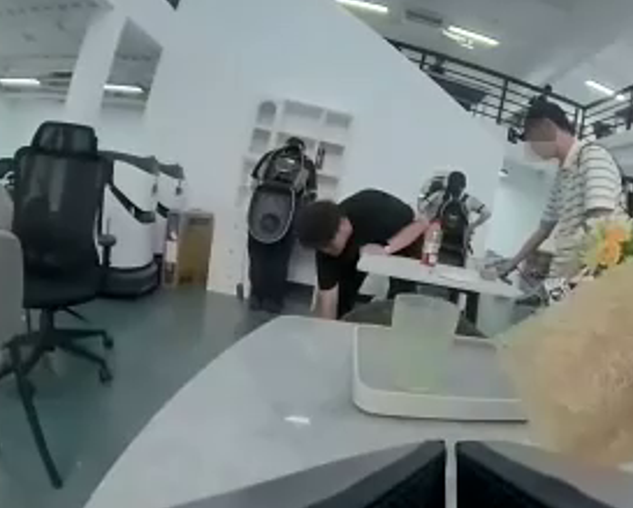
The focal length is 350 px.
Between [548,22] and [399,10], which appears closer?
[548,22]

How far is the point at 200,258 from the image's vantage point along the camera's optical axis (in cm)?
329.5

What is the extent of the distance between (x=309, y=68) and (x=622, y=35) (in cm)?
477.7

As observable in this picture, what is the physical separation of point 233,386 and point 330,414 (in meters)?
0.114

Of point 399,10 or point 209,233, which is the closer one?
point 209,233

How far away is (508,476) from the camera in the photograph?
0.070 metres

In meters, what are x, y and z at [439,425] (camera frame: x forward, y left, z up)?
(0.328, -0.119, -0.183)

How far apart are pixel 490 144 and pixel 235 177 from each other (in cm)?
253.4

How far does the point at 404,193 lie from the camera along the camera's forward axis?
10.904 feet

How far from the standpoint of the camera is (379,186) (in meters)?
3.330

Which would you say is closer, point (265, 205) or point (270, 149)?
point (265, 205)

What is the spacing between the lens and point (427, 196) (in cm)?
312.1

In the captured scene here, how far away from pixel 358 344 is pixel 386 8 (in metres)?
6.302

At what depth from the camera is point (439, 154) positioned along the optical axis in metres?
3.274

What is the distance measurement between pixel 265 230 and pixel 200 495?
8.197 feet

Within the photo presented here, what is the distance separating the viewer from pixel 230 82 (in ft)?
11.006

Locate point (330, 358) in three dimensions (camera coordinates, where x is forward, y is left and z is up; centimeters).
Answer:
(48.5, -1.5, -14.4)

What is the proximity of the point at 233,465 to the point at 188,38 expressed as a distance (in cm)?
405.3

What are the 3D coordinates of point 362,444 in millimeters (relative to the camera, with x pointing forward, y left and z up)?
(298, -33, -174)

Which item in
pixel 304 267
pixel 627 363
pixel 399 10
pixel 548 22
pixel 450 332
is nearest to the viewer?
pixel 627 363

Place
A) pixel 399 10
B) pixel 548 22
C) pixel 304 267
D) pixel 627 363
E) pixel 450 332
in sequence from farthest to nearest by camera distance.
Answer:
pixel 399 10 > pixel 548 22 > pixel 304 267 > pixel 450 332 > pixel 627 363

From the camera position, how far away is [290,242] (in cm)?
284.7

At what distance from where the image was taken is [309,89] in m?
3.303
